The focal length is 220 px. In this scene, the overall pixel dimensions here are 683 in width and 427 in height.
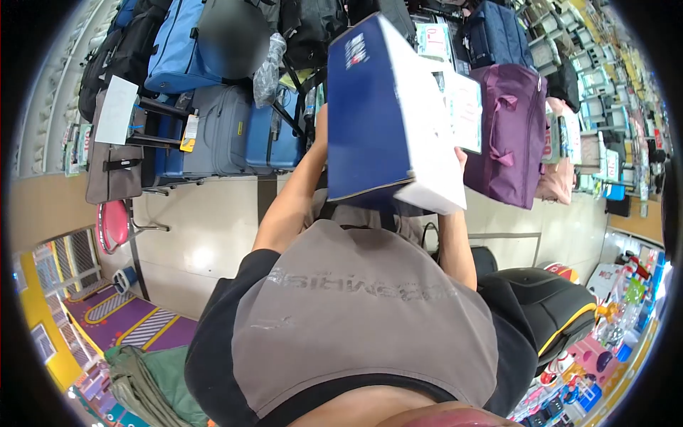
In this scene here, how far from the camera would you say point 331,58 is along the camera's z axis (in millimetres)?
321

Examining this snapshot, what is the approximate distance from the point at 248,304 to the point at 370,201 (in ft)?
1.076

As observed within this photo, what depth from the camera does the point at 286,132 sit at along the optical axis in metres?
0.796

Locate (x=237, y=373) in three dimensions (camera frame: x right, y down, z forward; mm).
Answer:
(-89, 133, 129)

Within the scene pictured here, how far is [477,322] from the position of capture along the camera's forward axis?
20.3cm

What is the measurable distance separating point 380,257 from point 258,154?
71.4 cm

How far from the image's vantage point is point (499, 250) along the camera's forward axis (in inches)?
72.15

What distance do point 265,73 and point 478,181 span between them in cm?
75.1

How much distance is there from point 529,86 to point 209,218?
2.264 m

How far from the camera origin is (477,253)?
160.5 cm

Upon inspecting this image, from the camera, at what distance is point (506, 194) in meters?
0.611

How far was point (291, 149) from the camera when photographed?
2.657 ft

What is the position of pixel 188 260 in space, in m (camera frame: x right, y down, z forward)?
(-1.589, 0.487, 1.792)

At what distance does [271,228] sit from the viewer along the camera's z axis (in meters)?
0.361

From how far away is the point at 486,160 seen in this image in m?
0.638

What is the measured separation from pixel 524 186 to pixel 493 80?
0.397 meters

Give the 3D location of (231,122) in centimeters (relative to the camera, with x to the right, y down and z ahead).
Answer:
(-48.5, -38.7, 80.0)

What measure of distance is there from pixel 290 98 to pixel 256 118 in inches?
6.40
